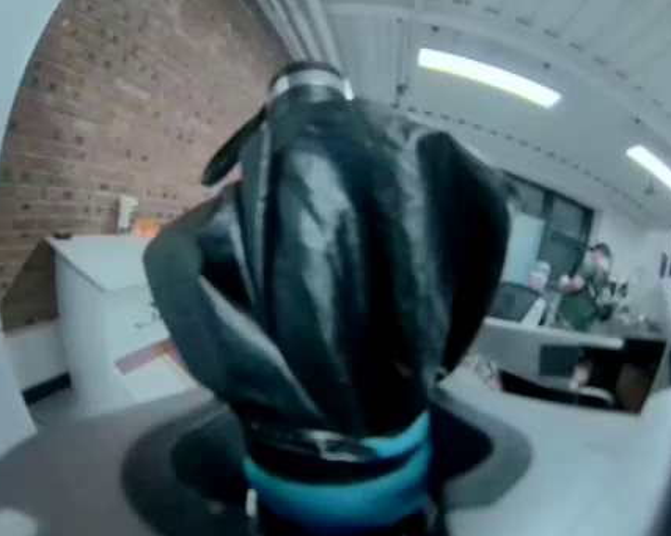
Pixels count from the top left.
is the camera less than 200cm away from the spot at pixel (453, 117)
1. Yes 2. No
2. No
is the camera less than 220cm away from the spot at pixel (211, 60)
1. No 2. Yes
2. Yes
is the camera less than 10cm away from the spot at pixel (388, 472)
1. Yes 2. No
1. Yes
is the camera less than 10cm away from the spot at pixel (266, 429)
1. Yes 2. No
1. Yes
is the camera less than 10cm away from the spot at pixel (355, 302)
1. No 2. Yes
2. Yes
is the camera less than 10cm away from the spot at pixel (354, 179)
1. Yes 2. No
1. Yes
